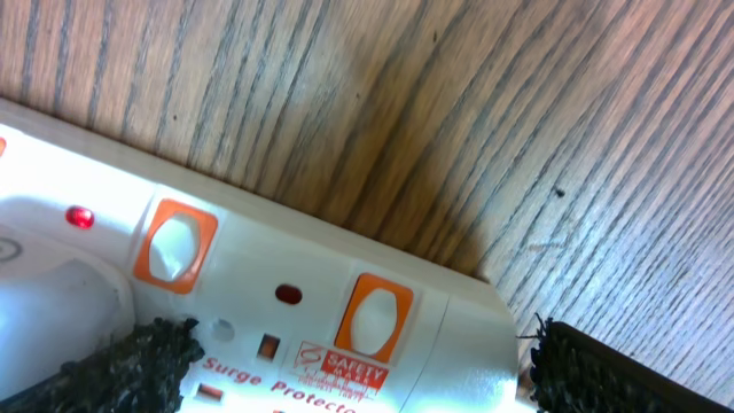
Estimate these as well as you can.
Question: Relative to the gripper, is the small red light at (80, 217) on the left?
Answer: Yes

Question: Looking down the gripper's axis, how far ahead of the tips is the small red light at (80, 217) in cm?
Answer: 0.7 cm.

